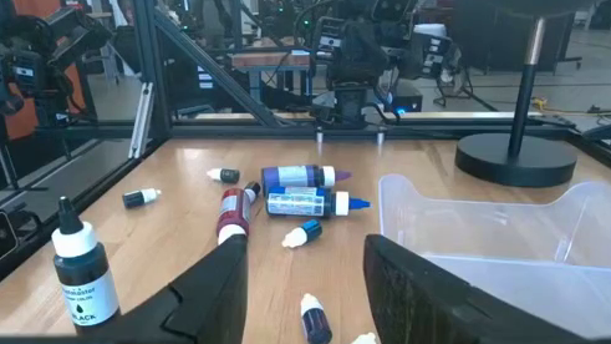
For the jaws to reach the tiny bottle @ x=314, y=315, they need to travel 1in to the right, 6in down and 6in forward.
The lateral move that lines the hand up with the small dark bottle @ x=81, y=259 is 6in to the left.
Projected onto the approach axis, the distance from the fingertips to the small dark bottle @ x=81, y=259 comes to 6in.
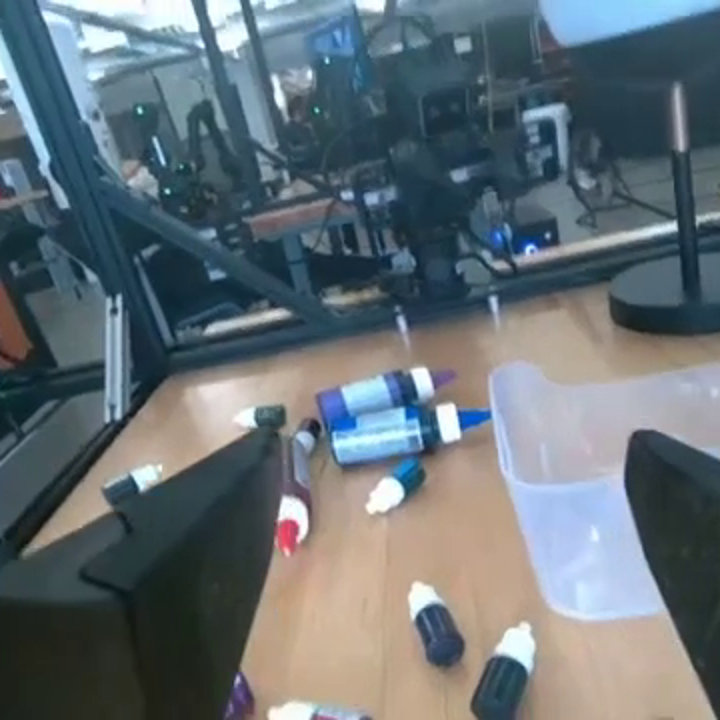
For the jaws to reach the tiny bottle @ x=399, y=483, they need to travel 1in to the left, 7in down and 11in forward.
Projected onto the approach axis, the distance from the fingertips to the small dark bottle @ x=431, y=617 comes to 6in.
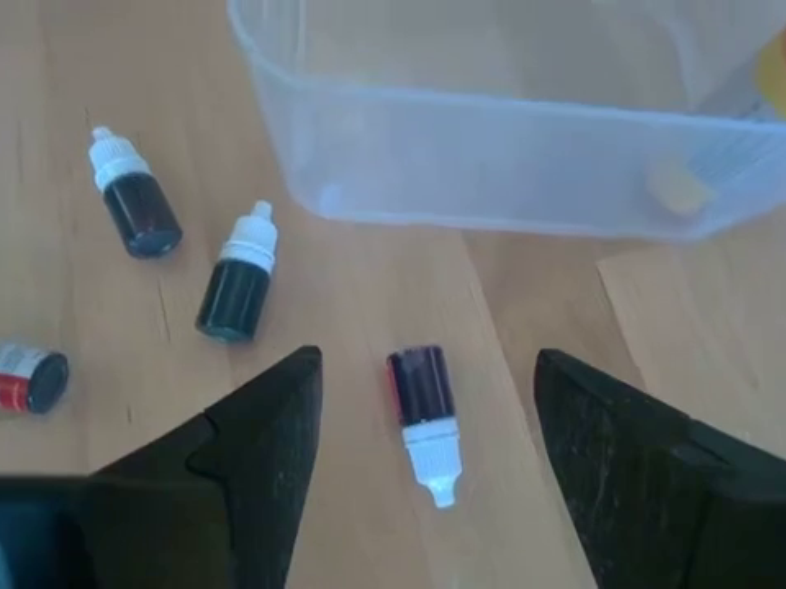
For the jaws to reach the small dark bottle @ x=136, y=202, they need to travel 4in to the left, 1in up and 3in forward.
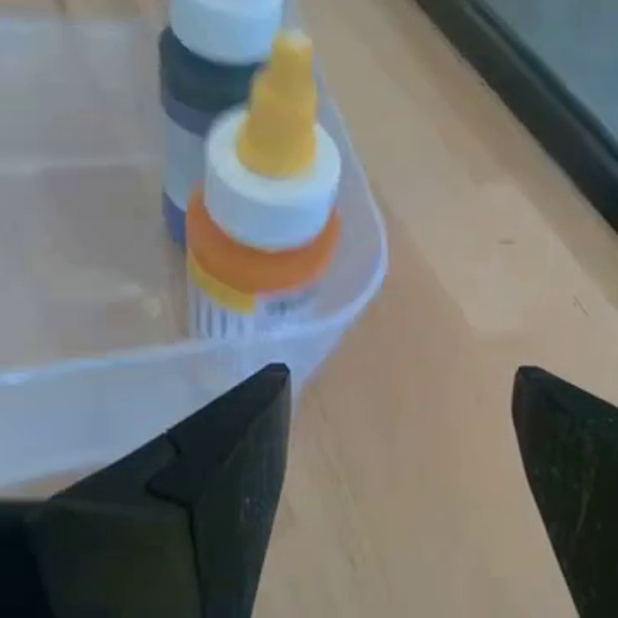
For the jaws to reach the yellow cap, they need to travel 1in to the left, 2in up and 1in forward.
